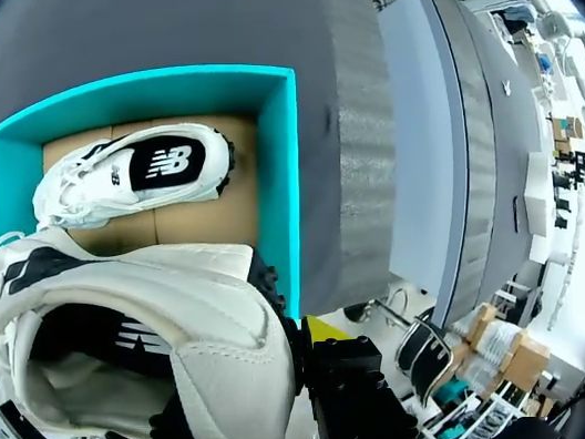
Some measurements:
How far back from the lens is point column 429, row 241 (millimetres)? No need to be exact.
660
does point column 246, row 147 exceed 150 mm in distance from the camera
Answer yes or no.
Yes.
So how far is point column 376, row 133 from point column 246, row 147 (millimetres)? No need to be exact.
229
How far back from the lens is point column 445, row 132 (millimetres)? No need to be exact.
550
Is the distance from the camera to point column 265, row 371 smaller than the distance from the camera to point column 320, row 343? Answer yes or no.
Yes.
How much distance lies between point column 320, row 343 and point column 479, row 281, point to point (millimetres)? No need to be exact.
876
